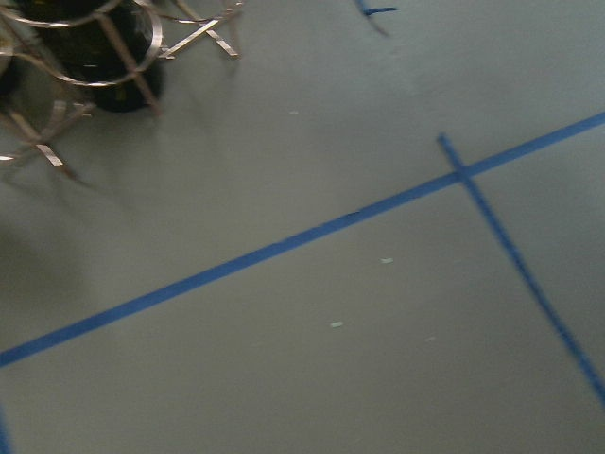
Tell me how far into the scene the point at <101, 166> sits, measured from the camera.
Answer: Roughly 361 millimeters.
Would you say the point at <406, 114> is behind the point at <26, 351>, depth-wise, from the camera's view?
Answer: Yes.
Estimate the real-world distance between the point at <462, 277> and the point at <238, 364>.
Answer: Roughly 189 millimeters.
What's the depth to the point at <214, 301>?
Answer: Roughly 337 millimeters.
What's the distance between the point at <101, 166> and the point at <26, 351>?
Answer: Roughly 150 millimeters.
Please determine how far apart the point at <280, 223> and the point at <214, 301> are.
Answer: Roughly 81 millimeters.
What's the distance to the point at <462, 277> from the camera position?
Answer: Roughly 354 millimeters.
